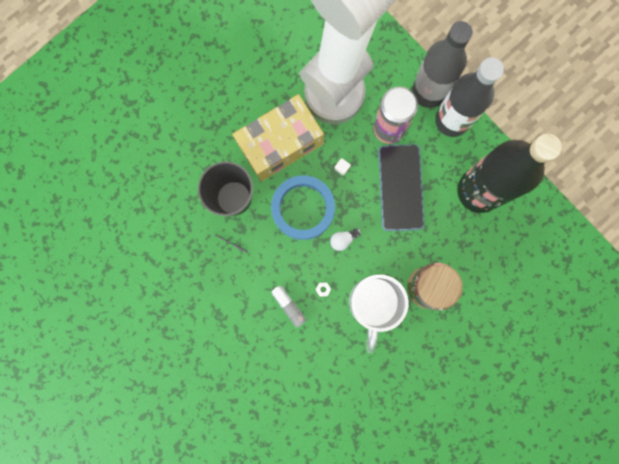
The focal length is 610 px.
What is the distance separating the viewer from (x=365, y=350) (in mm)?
978

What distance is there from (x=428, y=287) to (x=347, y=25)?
0.417 meters

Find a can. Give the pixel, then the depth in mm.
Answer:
[395,114], 879 mm

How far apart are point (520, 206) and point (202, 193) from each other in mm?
515

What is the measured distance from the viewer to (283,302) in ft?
3.173

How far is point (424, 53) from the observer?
1025 mm

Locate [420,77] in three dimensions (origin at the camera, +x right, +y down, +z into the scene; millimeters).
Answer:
(171, -238, 937)

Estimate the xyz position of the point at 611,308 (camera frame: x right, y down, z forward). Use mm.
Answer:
(487, 124, 977)

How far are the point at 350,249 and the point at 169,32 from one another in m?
0.483

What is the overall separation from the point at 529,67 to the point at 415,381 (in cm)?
126.5

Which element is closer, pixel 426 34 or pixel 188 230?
pixel 188 230

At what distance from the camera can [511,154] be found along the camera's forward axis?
77.7 centimetres

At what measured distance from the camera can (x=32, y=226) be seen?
1008 millimetres

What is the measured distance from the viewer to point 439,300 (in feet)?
2.889

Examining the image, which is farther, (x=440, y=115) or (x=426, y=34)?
(x=426, y=34)

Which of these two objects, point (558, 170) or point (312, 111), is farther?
point (558, 170)

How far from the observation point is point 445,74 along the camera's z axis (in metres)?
0.870

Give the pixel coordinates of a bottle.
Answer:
(507,173)

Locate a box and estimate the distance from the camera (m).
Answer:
(280, 137), 0.948 m

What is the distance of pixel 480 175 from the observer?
0.856 m
